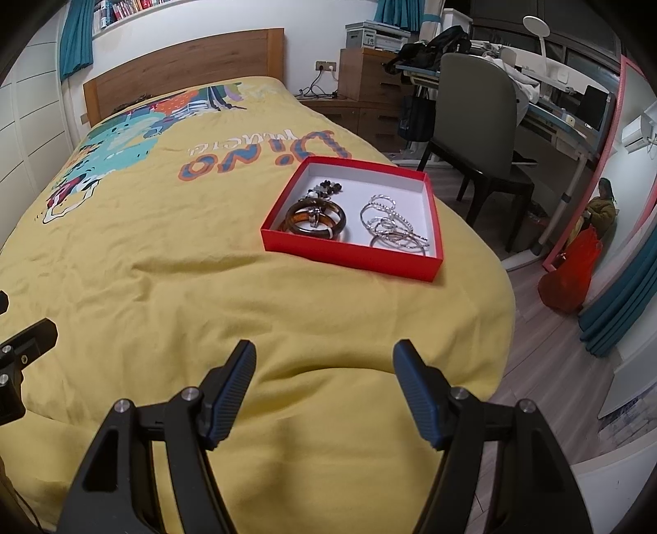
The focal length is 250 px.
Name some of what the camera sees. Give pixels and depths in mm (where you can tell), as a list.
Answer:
- red bag [569, 275]
- grey chair [472, 123]: 689 mm
- brown bangle [315, 218]
- desk [554, 119]
- red box [349, 249]: 263 mm

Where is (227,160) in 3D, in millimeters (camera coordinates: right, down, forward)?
(-205, -245, 463)

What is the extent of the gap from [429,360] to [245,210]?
303 millimetres

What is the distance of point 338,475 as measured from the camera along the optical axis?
0.12 metres

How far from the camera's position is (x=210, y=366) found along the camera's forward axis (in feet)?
0.64

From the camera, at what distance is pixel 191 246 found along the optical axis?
0.29m

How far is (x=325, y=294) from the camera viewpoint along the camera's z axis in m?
0.25

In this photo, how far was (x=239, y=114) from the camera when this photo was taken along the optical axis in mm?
806

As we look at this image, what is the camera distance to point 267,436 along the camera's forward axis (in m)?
0.14

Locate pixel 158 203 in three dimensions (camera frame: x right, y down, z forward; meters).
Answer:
(-0.287, -0.126, 0.355)

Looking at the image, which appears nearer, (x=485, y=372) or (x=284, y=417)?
(x=284, y=417)

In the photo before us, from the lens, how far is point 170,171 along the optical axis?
0.44 meters

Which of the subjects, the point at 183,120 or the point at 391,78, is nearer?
the point at 183,120

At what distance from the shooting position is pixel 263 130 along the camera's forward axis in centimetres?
62.7

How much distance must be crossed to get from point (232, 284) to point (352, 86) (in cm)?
183.7

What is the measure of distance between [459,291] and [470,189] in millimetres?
1620

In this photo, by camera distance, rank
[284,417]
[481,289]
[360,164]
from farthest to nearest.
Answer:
[360,164] → [481,289] → [284,417]

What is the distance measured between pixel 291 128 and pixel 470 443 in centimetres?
76.5
